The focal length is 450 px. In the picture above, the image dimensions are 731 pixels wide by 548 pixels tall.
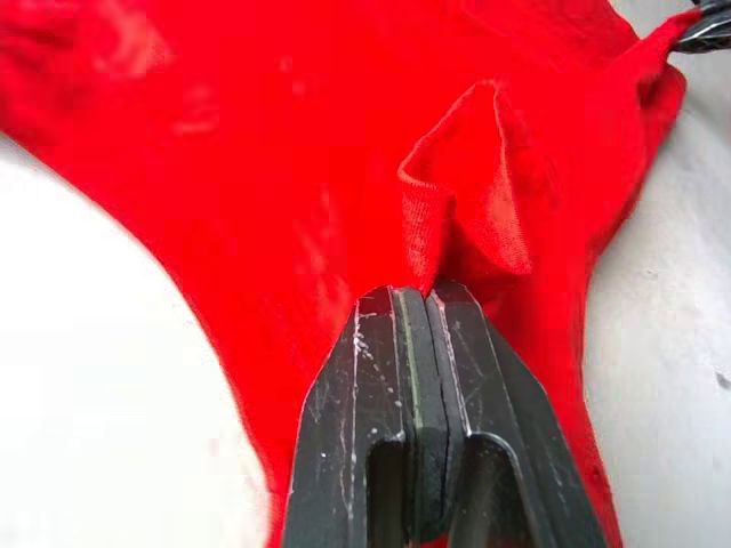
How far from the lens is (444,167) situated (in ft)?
0.362

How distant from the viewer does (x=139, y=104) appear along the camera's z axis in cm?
15.0

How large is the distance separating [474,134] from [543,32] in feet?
0.656

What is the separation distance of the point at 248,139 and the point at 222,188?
0.025 meters

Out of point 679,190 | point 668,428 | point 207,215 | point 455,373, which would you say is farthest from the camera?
point 679,190

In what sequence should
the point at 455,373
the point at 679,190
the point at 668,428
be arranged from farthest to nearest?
the point at 679,190 → the point at 668,428 → the point at 455,373

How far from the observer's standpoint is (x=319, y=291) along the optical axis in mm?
124

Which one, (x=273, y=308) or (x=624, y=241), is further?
(x=624, y=241)

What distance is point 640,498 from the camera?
0.149 meters

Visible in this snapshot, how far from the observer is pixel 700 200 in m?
0.288

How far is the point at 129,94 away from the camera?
0.151 m

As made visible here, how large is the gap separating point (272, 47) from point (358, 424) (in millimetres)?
175

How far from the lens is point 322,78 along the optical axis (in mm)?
186

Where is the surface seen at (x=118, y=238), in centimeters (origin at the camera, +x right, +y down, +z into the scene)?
(-7.2, -1.0, 12.9)

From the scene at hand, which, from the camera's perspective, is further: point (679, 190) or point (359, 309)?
point (679, 190)

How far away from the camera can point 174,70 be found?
0.523ft

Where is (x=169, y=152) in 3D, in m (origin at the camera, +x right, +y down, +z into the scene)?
(-0.064, -0.039, 0.145)

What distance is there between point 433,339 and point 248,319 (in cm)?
6.3

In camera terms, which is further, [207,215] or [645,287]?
[645,287]

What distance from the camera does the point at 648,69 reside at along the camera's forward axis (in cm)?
26.3

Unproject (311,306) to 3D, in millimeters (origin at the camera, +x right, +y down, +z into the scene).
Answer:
(-15, 9, 122)

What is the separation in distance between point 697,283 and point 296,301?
9.06 inches

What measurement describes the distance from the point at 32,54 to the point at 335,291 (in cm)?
12.8
